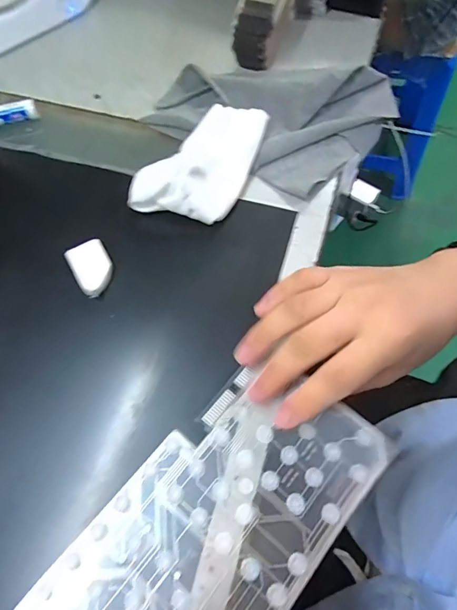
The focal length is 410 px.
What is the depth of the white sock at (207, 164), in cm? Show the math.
Endpoints: (128, 205), (268, 115)
Actual size ≈ 13.7 cm
Size in pixels = √((268 - 128)² + (205 - 115)²) = 166 px
Distance from the camera = focal length · actual size / size in pixels = 410 · 13.7 / 166 = 33.8 cm
